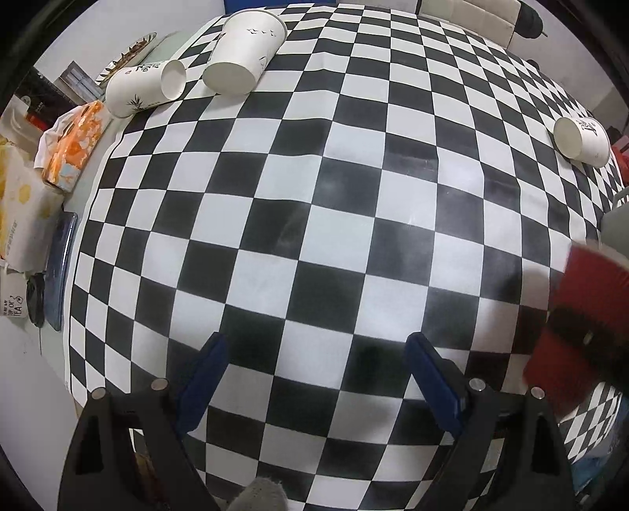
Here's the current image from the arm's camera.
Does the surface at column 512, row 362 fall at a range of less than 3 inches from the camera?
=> no
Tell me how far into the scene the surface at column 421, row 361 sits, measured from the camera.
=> 3.8 inches
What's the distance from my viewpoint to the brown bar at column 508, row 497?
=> I don't see the brown bar anywhere in the frame.
